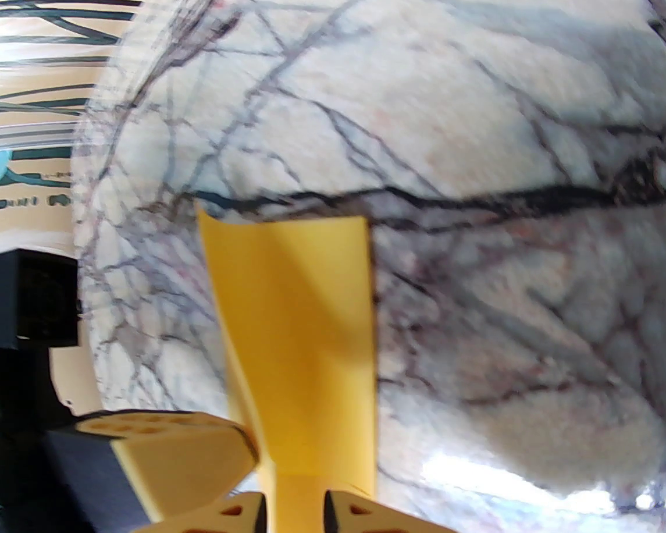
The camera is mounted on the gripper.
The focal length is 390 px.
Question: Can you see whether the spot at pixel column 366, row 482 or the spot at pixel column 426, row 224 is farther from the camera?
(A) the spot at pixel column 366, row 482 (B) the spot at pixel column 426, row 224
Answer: A

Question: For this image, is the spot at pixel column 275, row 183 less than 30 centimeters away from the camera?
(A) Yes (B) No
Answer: A

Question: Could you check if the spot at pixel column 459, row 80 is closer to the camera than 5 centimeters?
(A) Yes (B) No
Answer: B

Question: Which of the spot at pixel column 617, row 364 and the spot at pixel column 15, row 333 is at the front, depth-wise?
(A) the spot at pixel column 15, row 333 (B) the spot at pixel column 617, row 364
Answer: B

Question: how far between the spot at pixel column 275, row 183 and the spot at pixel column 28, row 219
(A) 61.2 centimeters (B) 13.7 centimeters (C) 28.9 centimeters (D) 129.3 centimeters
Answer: A

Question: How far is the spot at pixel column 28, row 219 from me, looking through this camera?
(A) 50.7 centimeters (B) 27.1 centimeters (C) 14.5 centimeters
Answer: A

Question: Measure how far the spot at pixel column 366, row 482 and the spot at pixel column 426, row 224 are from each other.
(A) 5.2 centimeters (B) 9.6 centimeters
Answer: B

